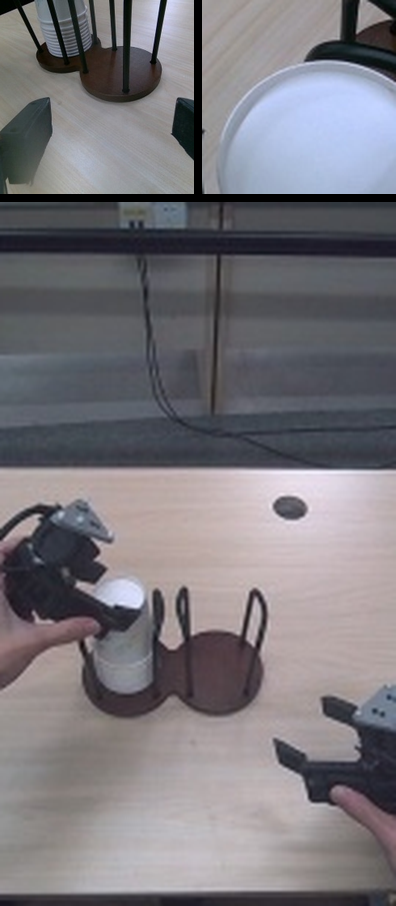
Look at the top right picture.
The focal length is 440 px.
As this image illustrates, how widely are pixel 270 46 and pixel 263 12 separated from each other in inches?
1.09

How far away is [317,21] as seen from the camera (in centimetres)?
29.4

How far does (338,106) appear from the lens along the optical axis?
94 mm

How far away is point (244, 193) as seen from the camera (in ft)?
0.286

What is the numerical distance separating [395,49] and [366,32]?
0.066 feet

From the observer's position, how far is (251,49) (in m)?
0.286

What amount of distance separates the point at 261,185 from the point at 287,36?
0.210 metres

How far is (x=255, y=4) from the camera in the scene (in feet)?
0.986

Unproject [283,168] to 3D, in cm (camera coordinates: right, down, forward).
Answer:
(-0.3, 1.5, 8.9)

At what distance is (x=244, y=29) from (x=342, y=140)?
0.700 feet

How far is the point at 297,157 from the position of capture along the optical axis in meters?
0.090

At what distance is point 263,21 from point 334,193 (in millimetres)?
222

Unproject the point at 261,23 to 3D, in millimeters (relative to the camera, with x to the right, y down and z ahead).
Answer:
(-26, -49, 294)

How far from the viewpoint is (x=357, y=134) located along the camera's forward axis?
91 mm

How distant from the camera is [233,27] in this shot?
29.3 cm

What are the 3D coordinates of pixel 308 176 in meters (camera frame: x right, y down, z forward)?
(0.002, 0.016, 0.088)

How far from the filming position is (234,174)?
8.9 centimetres
